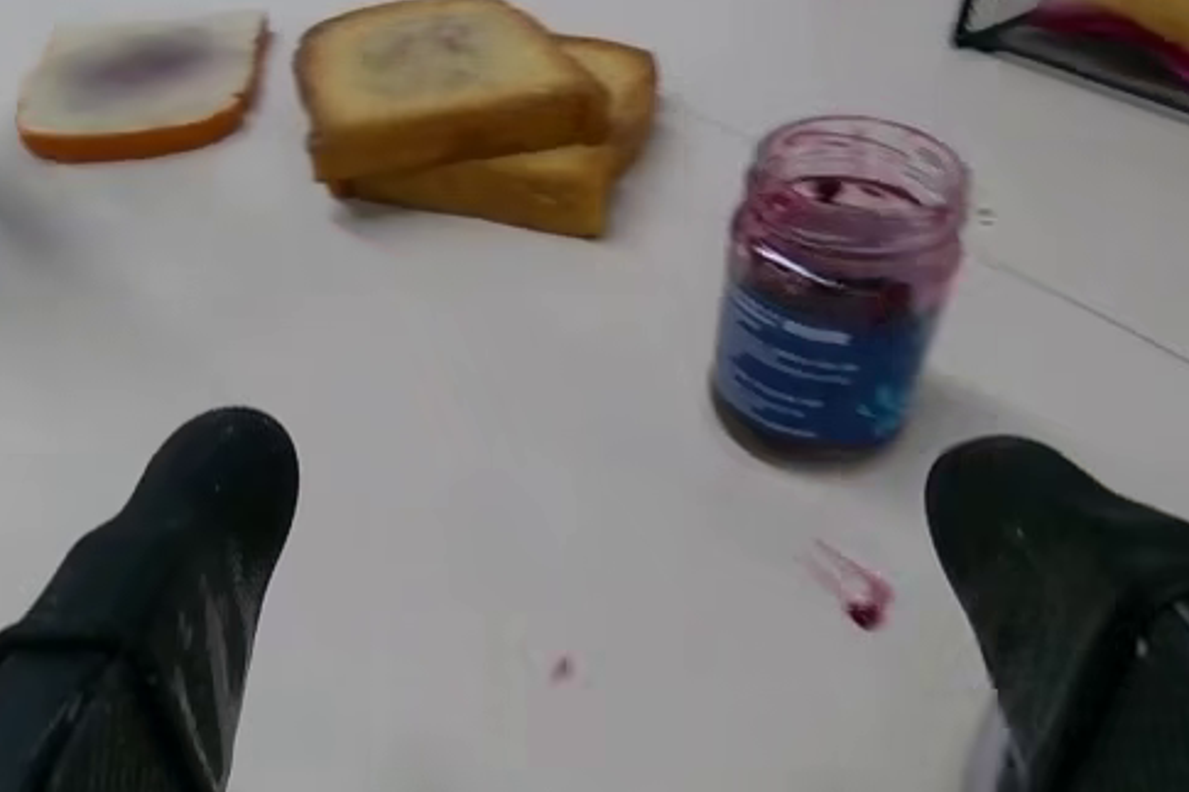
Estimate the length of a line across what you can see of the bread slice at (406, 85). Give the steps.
Real span ≈ 10.4 cm
Endpoints: (304, 101), (573, 59)
Span in pixels = sqrt((573 - 304)^2 + (101 - 59)^2) = 272 px
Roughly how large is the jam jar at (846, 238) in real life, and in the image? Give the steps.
Real span ≈ 8.7 cm
Endpoints: (819, 454), (862, 119)
Span in pixels = sqrt((862 - 819)^2 + (454 - 119)^2) = 338 px
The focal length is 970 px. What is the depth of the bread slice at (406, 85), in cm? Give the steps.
Depth = focal length * real span / span in pixels = 970 * 10.4 / 272 = 37.1 cm
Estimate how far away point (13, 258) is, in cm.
34.8
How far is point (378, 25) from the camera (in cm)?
41.0
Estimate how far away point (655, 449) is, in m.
0.274
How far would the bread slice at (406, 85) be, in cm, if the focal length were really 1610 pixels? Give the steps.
Depth = focal length * real span / span in pixels = 1610 * 10.4 / 272 = 61.6 cm
